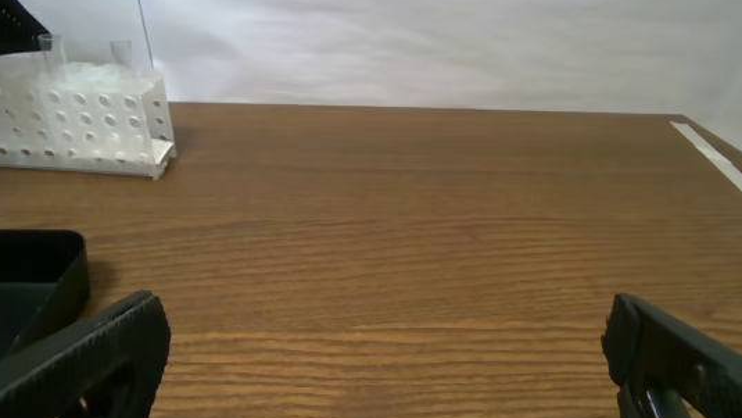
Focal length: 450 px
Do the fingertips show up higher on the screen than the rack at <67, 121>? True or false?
False.
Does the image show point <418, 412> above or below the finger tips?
Below.
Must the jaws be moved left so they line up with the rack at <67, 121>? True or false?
True.
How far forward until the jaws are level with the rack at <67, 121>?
0.289 metres.
